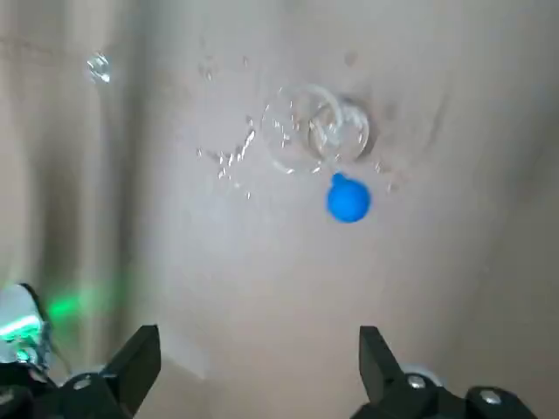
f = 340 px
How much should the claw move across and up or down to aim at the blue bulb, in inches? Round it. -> right: 2; up: 2
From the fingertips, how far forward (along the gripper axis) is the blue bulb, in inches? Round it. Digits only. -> 4
